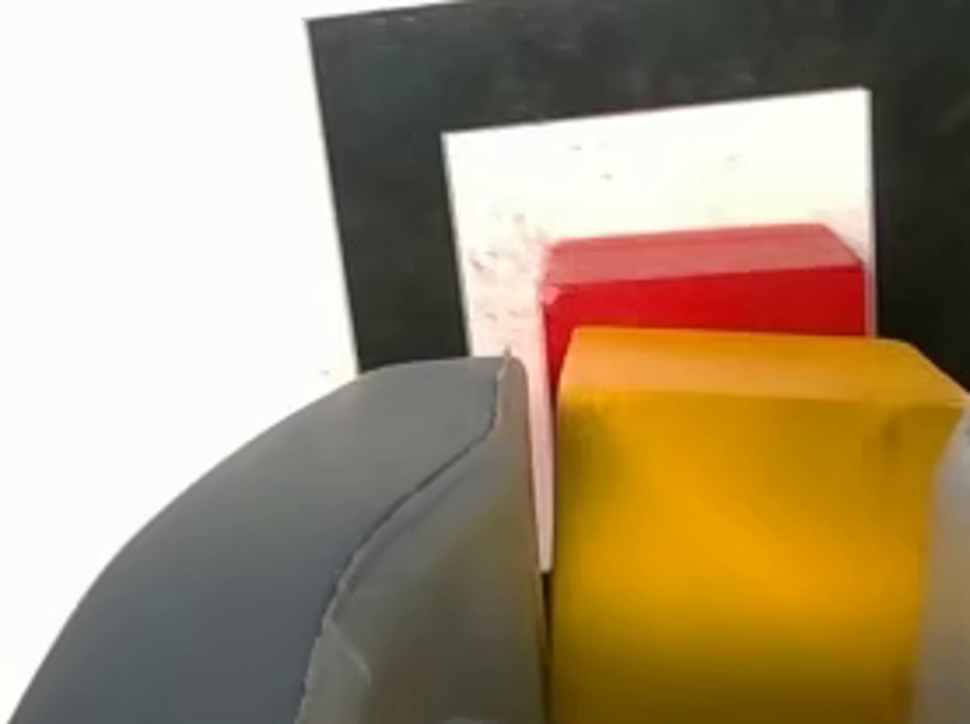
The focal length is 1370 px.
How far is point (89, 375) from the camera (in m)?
0.217
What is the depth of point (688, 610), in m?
0.124
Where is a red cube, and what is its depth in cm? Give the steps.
Location: (793, 278)
Endpoints: (543, 321), (859, 258)
Apparent span = sqrt((859 - 543)^2 + (321 - 258)^2) = 322 px
Real span: about 4.1 cm
Distance from the camera = focal length * real span / apparent span = 1370 * 4.1 / 322 = 17.4 cm
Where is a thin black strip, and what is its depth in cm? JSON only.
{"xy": [894, 26], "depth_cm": 19.2}
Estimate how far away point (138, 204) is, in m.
0.208
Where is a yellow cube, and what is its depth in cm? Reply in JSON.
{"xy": [779, 582], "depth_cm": 12.3}
